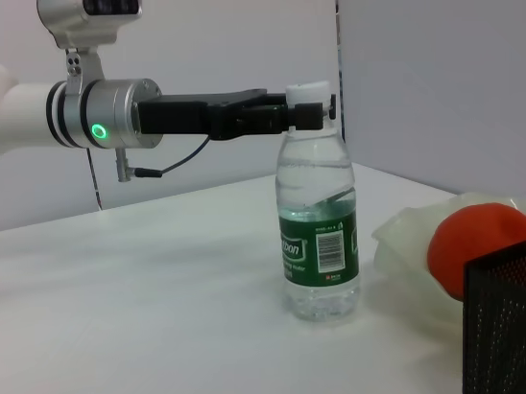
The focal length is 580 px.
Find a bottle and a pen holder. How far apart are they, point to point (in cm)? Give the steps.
Bottle: pixel (316, 179), depth ≈ 41.8 cm
Pen holder: pixel (494, 292), depth ≈ 26.5 cm
Difference in the image plane ≈ 8.6 cm
Depth difference = 41.8 − 26.5 = 15.3 cm
Straight-line distance = √(difference in the image plane² + depth difference²) = √(8.6² + 15.3²) = 17.6 cm
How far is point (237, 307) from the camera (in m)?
0.511
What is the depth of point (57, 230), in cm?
79.0
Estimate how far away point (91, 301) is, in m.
0.558
